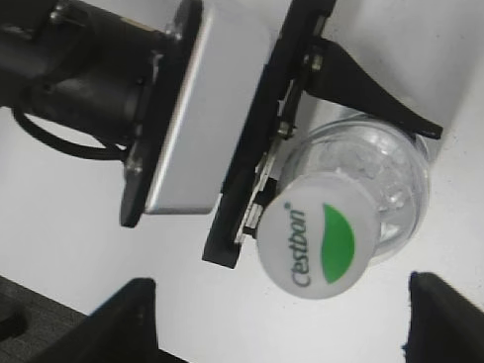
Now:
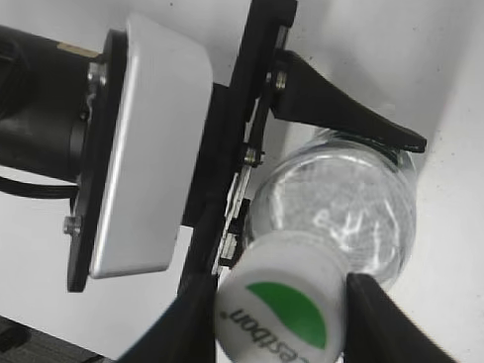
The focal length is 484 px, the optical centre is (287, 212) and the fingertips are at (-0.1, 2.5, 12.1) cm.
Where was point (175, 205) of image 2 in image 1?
[227, 152]
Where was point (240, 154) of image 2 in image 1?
[274, 126]
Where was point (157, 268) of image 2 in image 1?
[202, 210]
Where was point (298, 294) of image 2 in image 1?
[338, 214]
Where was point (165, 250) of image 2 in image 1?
[211, 194]
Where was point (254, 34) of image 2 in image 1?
[295, 22]
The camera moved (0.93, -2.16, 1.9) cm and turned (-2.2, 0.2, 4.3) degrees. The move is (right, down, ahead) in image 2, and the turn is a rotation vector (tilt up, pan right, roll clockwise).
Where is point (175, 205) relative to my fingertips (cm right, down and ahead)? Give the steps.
Same point in image 1: (227, 152)
Lens distortion: small
Corrected for the turn = (227, 152) rotated by (2.2, -0.2, -4.3) degrees = (220, 138)
Parallax in y = 138 - 205 = -67 px
Pixels from centre = 138 - 212 = -74 px
Depth = (focal length * move down - pixels from centre * move ahead) / parallax = (484 * (-2.16) - (-74) * 1.9) / (-67) = (-1045.44 - (-140.6)) / (-67) = -904.84 / (-67) = 13.5 cm
Right of the camera = (x - centre x) * depth / focal length = (175 - 287) * 13.5 / 484 = -3.1 cm
Down from the camera = (y - centre y) * depth / focal length = (205 - 212) * 13.5 / 484 = -0.2 cm
From the fingertips = (right, down, depth) - fingertips = (-3.1, -0.2, 13.5) - (-0.1, 2.5, 12.1) = (-3.0, -2.7, 1.4) cm
Between the fingers? no
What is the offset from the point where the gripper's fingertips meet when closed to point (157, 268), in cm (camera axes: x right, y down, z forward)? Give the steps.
Same point in image 1: (202, 210)
Lens distortion: small
Corrected for the turn = (202, 210) rotated by (2.2, -0.2, -4.3) degrees = (200, 198)
Parallax in y = 198 - 268 = -70 px
Pixels from centre = 198 - 212 = -14 px
Depth = (focal length * move down - pixels from centre * move ahead) / parallax = (484 * (-2.16) - (-14) * 1.9) / (-70) = (-1045.44 - (-26.6)) / (-70) = -1018.84 / (-70) = 14.6 cm
Right of the camera = (x - centre x) * depth / focal length = (157 - 287) * 14.6 / 484 = -3.9 cm
Down from the camera = (y - centre y) * depth / focal length = (268 - 212) * 14.6 / 484 = 1.7 cm
From the fingertips = (right, down, depth) - fingertips = (-3.9, 1.7, 14.6) - (-0.1, 2.5, 12.1) = (-3.8, -0.8, 2.5) cm
Between the fingers? no
